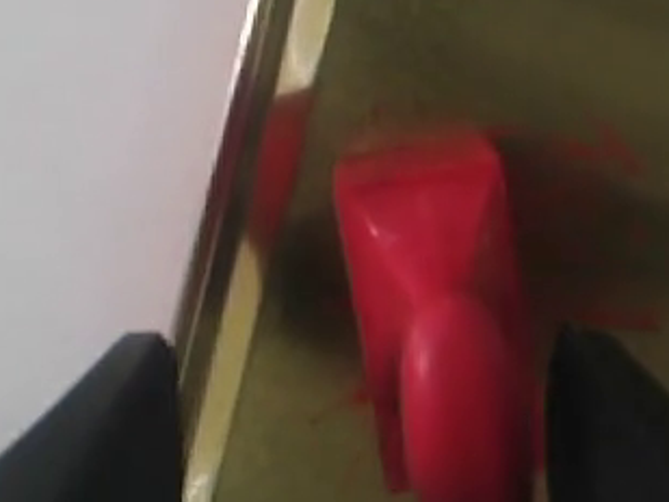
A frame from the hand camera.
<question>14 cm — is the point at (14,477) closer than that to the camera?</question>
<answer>Yes.</answer>
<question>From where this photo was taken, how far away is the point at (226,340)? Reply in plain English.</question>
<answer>The camera sees the point at (226,340) at a depth of 15.8 cm.</answer>
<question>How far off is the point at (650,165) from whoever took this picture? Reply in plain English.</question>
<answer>The point at (650,165) sits 15.1 cm from the camera.</answer>
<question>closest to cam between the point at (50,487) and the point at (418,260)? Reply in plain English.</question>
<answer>The nearer to the camera, of the point at (50,487) and the point at (418,260), is the point at (50,487).</answer>
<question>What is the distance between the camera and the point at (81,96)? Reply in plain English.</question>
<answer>The point at (81,96) sits 15.2 cm from the camera.</answer>
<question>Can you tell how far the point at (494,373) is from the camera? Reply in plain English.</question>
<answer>From the look of it, the point at (494,373) is 10.8 cm from the camera.</answer>
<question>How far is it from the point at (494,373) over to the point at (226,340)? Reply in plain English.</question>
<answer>The distance of the point at (494,373) from the point at (226,340) is about 5.9 cm.</answer>
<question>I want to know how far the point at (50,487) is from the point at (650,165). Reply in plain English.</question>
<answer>The direct distance between the point at (50,487) and the point at (650,165) works out to 9.8 cm.</answer>
